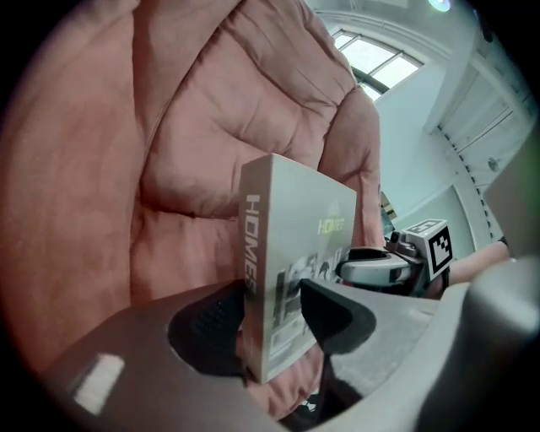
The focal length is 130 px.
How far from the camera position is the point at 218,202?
20.6 centimetres

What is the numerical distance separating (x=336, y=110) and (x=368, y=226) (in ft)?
1.12

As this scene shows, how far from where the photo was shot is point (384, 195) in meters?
2.04

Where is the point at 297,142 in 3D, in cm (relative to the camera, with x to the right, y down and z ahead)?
(6.0, -17.9, 26.7)

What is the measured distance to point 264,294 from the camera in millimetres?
94

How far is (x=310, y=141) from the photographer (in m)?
0.28

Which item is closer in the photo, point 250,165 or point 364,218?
point 250,165

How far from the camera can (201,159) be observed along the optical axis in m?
0.16

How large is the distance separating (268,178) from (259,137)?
206mm

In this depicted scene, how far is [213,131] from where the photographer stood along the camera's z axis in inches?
6.23

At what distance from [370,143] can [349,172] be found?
0.12 m

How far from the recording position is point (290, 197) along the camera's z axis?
81 mm

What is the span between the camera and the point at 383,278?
107mm

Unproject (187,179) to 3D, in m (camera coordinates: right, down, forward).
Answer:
(-0.114, -0.053, 0.150)

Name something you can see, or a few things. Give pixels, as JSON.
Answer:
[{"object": "book", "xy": [295, 245]}]

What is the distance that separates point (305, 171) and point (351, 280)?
0.13 meters

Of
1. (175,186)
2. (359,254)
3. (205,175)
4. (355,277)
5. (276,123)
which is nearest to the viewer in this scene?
(355,277)

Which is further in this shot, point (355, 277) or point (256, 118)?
point (256, 118)
